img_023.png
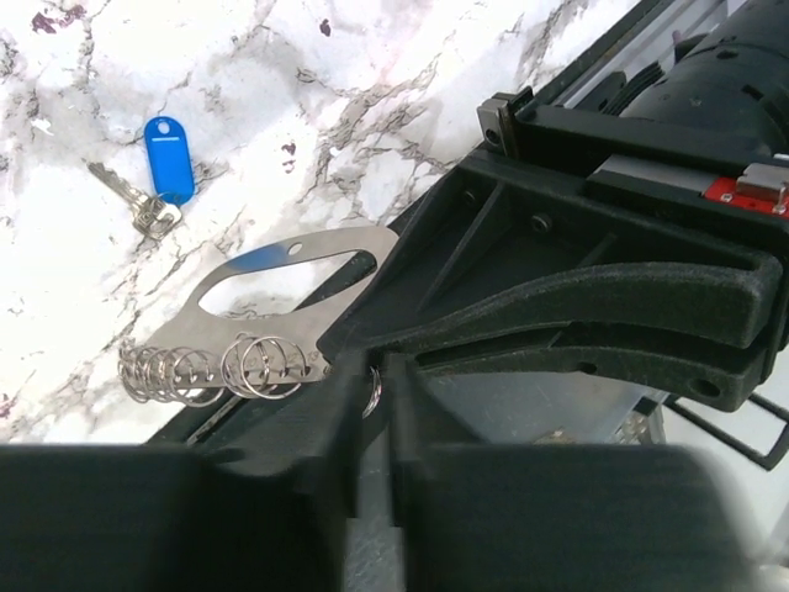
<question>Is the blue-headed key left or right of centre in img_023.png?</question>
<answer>Left.</answer>
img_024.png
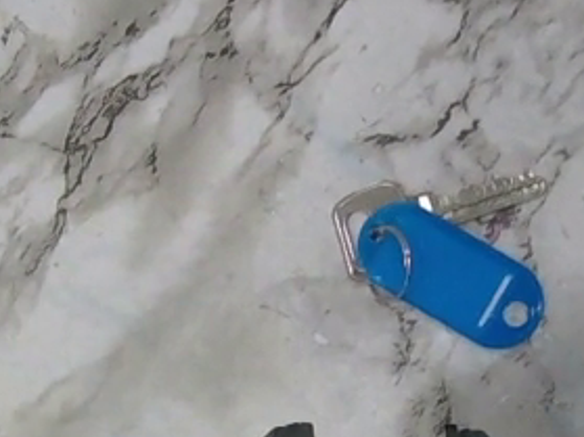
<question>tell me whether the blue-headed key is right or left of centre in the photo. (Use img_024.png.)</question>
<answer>Right.</answer>
